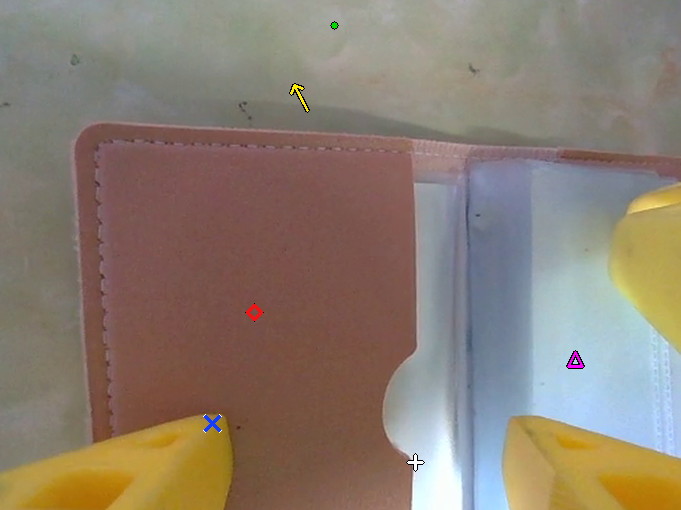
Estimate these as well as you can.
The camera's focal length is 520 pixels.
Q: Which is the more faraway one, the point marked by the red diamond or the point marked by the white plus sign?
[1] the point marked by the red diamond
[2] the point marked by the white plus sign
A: 2
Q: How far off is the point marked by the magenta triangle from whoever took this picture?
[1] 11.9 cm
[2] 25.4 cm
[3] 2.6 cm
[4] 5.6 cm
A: 1
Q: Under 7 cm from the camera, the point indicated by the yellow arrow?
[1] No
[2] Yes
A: 1
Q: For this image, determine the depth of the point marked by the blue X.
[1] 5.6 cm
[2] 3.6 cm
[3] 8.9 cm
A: 3
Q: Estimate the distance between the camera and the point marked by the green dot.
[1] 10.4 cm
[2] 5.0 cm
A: 1
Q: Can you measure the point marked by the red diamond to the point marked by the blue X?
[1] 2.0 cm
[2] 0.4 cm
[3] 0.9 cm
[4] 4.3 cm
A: 1
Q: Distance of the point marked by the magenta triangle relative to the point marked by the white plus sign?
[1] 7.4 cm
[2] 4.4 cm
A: 2
